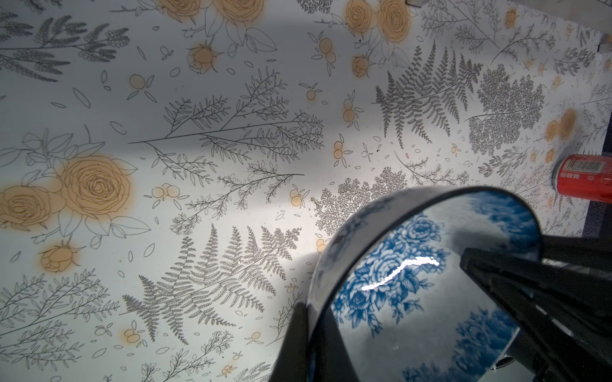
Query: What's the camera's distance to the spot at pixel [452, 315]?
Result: 4.9 inches
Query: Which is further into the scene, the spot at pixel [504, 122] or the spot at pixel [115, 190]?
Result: the spot at pixel [504, 122]
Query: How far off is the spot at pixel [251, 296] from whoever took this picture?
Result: 8.5 inches
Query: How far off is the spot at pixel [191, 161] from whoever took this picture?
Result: 6.9 inches
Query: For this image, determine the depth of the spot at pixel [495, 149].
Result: 11.8 inches
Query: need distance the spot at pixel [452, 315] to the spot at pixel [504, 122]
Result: 11.7 inches
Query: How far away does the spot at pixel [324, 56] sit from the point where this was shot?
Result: 7.7 inches
